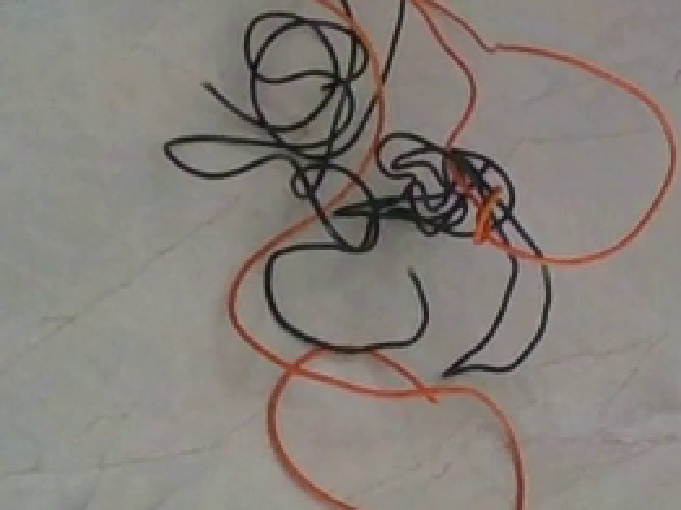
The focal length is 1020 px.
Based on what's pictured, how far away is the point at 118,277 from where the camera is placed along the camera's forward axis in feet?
0.953

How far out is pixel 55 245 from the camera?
0.946 ft

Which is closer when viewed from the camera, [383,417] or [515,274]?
[383,417]

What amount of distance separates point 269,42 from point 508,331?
0.122m

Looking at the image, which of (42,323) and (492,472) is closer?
(42,323)

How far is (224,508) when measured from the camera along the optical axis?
273mm

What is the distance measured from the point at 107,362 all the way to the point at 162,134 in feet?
0.240

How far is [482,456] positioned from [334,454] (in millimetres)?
46

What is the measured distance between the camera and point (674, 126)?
1.301 ft

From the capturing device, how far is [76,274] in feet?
0.942

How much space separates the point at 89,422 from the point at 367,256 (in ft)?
0.315

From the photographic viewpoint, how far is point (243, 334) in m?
0.295

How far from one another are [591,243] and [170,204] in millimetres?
146

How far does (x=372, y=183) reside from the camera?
0.333 metres

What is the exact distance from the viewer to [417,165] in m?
0.340

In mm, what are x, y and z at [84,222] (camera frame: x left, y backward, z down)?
(69, -294, -9)

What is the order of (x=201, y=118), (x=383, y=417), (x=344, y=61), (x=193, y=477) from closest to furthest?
(x=193, y=477) < (x=383, y=417) < (x=201, y=118) < (x=344, y=61)

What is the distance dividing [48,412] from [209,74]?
11.7 cm

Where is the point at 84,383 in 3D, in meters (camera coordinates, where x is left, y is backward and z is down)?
(0.064, -0.275, 0.033)

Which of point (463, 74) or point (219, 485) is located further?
point (463, 74)

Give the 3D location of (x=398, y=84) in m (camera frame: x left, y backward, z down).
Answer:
(-0.021, -0.355, -0.059)

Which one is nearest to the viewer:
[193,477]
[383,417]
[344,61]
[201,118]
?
[193,477]

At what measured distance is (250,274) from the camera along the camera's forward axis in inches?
11.99
